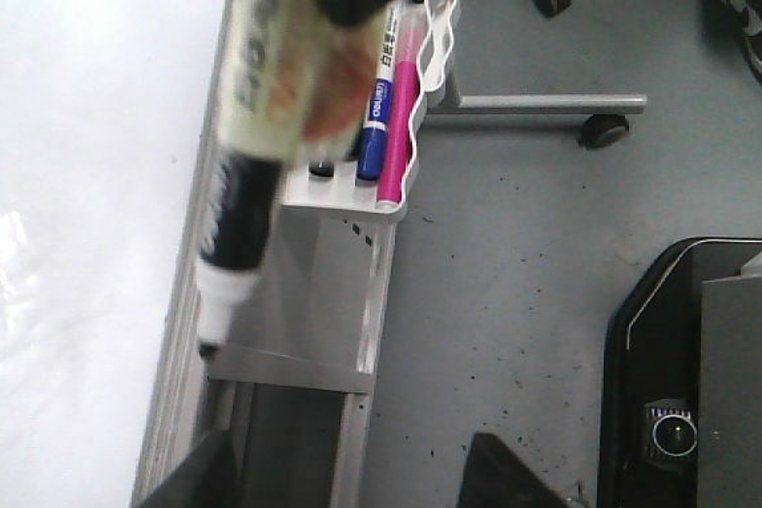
1. What tool-frame translation puts the tip on the marker @ <415, 20>?
a. 4.8 cm right, then 8.7 cm up, then 35.9 cm forward
b. 4.8 cm left, then 8.7 cm down, then 35.9 cm forward
c. 4.8 cm left, then 8.7 cm up, then 35.9 cm forward
d. 4.8 cm right, then 8.7 cm down, then 35.9 cm forward
a.
